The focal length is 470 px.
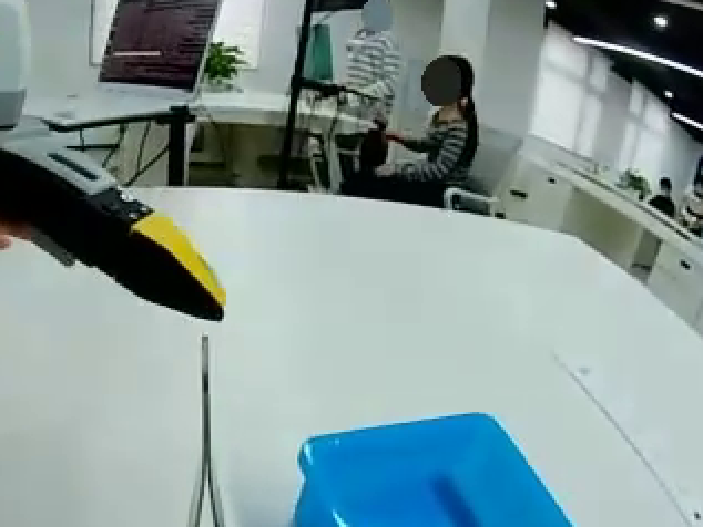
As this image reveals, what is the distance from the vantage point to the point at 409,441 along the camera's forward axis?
227mm

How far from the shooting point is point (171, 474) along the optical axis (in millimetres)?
214

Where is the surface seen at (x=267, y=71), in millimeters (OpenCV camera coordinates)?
(-665, -1826, 4132)

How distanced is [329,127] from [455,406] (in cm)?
204.7

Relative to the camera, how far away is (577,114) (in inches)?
194.52

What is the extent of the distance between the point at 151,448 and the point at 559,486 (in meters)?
0.28

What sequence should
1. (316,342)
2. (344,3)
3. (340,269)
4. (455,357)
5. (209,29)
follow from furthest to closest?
(344,3) > (209,29) > (340,269) > (455,357) > (316,342)

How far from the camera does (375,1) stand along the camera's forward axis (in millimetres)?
1613

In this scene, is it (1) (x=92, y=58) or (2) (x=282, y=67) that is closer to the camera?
(1) (x=92, y=58)

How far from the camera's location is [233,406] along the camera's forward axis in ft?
0.91

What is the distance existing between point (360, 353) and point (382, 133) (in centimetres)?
220.6

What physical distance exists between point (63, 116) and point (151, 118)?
0.453 ft

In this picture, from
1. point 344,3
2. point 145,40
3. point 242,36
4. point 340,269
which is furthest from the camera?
point 242,36

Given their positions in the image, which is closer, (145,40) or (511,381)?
(511,381)

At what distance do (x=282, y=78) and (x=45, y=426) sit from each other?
4.42 meters

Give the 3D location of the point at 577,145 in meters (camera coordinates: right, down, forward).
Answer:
(2.789, -1.522, 5.095)

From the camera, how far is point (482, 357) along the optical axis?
0.42 metres

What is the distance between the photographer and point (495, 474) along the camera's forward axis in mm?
235

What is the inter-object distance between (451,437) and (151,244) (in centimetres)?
18.4

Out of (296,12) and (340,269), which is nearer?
(340,269)

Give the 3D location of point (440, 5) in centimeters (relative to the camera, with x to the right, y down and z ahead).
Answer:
(111.4, -272.6, 438.5)

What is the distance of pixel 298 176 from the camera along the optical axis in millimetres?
2421

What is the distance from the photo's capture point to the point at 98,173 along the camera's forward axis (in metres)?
0.17
